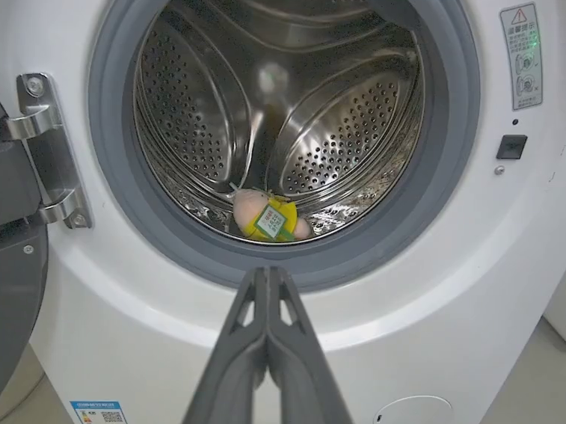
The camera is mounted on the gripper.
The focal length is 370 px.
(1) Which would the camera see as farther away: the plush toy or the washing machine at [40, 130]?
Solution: The plush toy
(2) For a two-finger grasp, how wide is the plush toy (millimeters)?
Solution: 93 mm
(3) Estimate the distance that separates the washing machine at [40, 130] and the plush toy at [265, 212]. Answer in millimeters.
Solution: 277 mm
